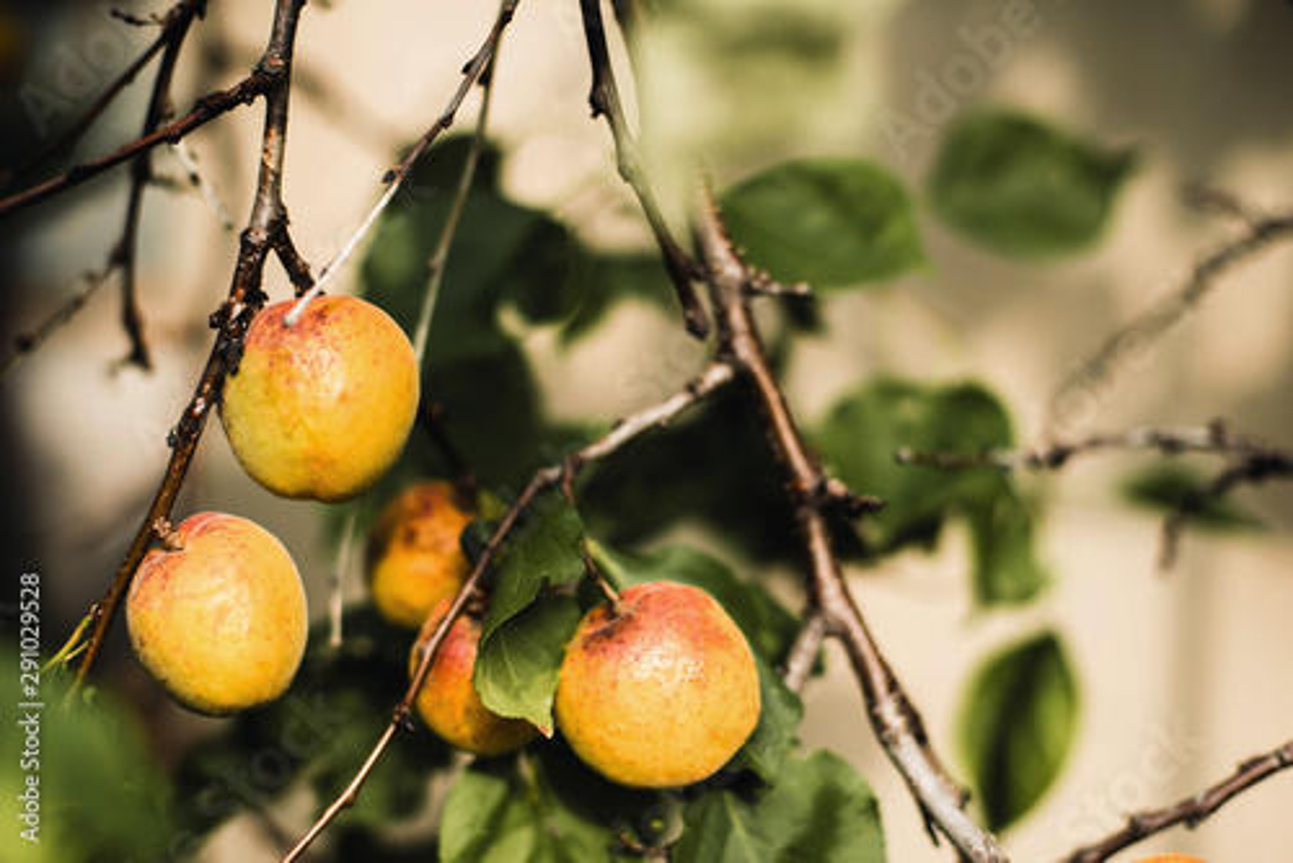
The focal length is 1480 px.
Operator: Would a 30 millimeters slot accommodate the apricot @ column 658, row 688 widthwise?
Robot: No
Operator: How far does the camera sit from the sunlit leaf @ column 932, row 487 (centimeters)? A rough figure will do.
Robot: 41
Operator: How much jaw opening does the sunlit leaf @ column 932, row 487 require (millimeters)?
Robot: 55
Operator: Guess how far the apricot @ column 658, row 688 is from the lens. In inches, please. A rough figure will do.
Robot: 11
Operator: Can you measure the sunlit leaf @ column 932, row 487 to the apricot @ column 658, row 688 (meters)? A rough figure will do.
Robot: 0.15
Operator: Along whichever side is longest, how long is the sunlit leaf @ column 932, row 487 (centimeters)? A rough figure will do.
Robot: 8
